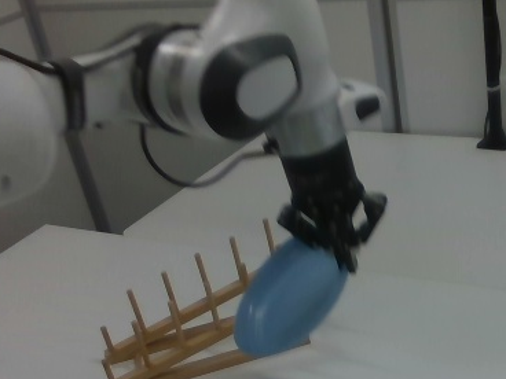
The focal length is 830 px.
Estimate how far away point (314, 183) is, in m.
0.881
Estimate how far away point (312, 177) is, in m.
0.877
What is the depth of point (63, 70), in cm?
72.9
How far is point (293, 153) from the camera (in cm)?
85.3
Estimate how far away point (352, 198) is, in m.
0.917
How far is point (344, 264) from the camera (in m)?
0.981
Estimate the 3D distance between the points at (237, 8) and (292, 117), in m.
0.118
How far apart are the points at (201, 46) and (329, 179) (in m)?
0.201
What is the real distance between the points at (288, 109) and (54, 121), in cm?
25.9
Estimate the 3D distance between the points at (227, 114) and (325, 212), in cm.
21.7
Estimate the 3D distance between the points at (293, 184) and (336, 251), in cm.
10.8
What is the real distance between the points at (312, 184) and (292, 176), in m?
0.025
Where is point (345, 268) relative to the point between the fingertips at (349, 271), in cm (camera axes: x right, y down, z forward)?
-0.4, -0.3, -1.3
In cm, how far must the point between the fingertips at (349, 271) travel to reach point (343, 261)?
2.3
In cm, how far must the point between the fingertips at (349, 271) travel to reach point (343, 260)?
2.6
